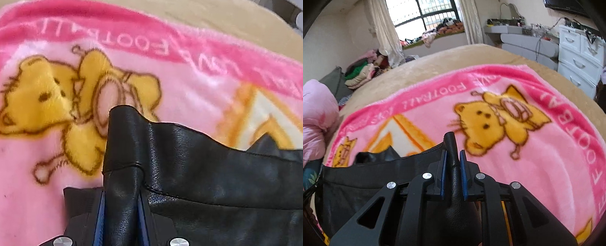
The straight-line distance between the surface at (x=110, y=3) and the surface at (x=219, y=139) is 47.3cm.
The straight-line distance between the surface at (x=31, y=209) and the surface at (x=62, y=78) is 17.4cm.
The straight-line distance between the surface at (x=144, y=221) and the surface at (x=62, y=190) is 11.1cm.
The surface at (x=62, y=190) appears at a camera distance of 17.7cm.
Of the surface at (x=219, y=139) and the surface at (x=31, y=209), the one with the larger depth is the surface at (x=219, y=139).
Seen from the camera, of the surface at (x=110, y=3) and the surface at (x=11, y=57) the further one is the surface at (x=110, y=3).
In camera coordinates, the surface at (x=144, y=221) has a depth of 9.0cm.
